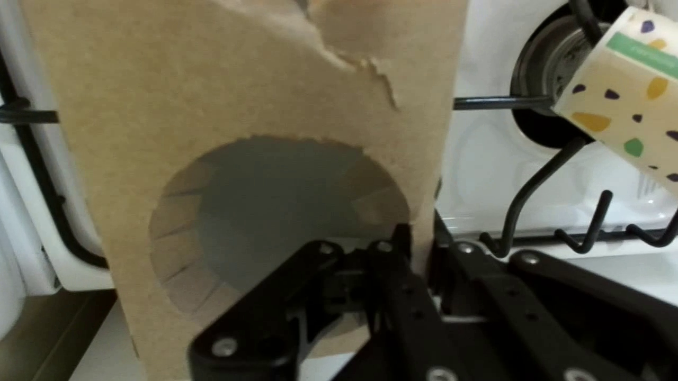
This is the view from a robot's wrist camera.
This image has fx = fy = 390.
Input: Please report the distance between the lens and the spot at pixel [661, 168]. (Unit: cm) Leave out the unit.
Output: 18.3
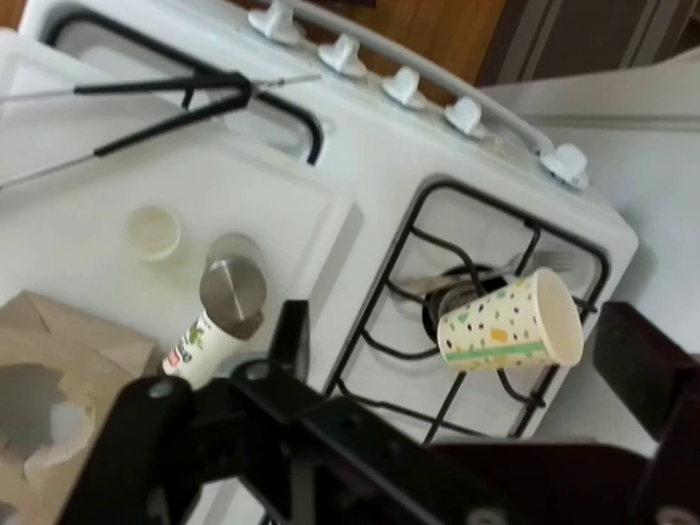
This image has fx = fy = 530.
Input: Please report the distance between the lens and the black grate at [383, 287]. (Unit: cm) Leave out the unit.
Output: 52.6
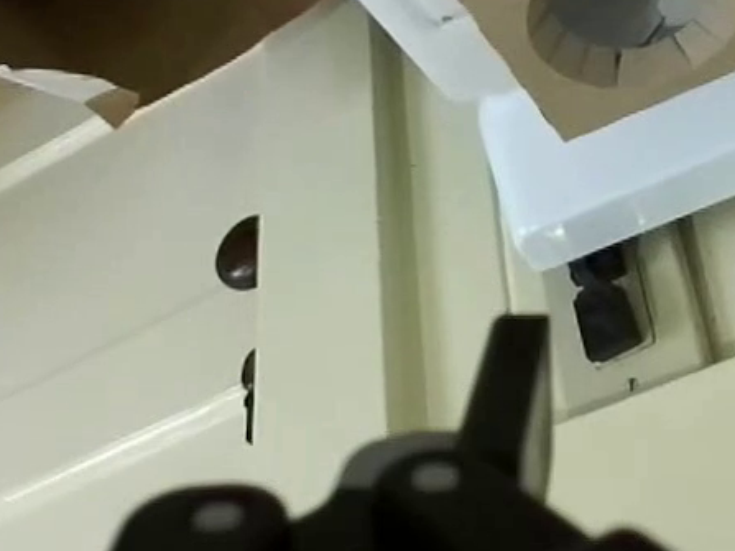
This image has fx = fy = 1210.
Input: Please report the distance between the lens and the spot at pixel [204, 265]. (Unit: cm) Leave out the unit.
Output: 97.9
